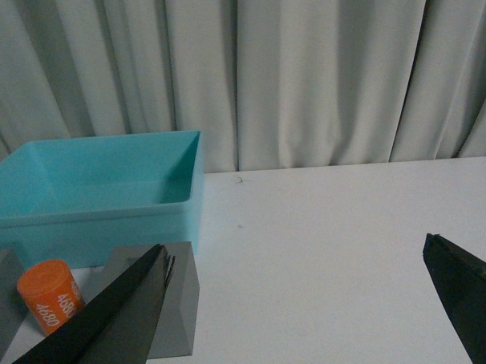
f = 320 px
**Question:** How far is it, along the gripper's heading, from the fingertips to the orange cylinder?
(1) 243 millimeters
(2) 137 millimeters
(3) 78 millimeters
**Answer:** 2

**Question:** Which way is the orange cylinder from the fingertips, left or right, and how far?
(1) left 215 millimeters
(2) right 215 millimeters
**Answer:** 1

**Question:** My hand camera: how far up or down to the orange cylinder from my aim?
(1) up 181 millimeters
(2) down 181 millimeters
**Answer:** 2

